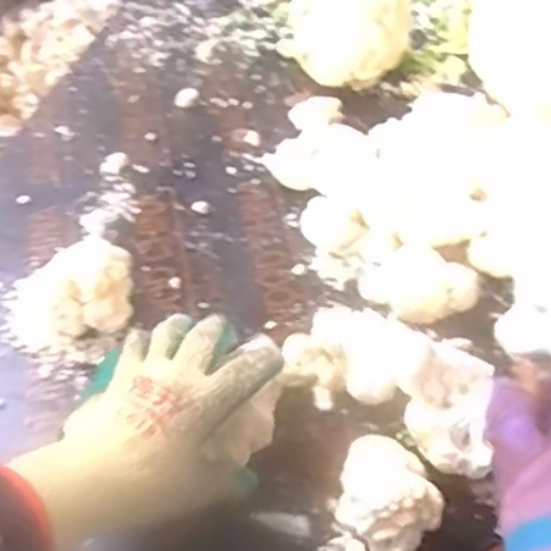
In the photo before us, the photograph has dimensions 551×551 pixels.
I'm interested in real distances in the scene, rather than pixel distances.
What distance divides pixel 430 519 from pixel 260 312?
0.232 meters

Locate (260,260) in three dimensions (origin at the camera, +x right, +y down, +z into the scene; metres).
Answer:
(-0.013, -0.013, 0.710)

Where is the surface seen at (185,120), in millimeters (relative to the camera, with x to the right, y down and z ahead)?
(-96, -164, 859)

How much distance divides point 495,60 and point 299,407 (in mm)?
479

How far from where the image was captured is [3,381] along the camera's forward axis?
62.3cm

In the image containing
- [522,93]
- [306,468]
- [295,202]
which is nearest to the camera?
[306,468]

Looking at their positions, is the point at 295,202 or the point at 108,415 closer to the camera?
the point at 108,415

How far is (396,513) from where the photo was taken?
49.8cm

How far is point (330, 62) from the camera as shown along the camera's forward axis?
0.841 m

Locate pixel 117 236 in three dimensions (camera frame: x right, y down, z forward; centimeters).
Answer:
(-14.4, -3.6, 73.7)

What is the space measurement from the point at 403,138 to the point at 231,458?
408 millimetres

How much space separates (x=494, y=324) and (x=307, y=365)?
16.0cm

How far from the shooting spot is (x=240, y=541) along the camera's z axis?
1.710 ft

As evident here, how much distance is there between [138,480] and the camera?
46.2 centimetres

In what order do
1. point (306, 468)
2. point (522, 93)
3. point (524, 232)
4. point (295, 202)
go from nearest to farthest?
point (306, 468) → point (524, 232) → point (295, 202) → point (522, 93)

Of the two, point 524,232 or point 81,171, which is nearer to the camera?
point 524,232

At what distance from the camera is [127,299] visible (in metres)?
0.647

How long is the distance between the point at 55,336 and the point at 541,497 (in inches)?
15.47

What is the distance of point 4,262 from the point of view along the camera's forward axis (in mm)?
723

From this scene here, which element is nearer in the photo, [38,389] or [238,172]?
[38,389]

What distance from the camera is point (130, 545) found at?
0.523 meters

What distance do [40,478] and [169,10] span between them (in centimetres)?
72.0

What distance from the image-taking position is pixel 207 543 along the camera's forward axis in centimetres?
52.2
